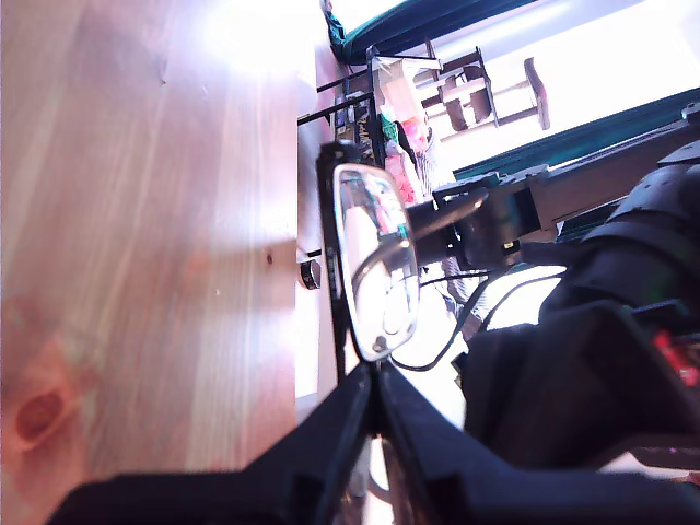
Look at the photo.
Which one's nearer, the surface at 328,105 or the surface at 147,188?
The closer one is the surface at 147,188.
I need the actual distance from the surface at 621,319 to the surface at 224,329, not the on-screen one.
roughly 171 mm
Less than 250 mm between the lens and the surface at 615,292? True or false?
true
What is the depth value of the surface at 625,333?
It's about 161 mm away.
What's the distance from my viewpoint to the surface at 224,329?
That's 241 mm.
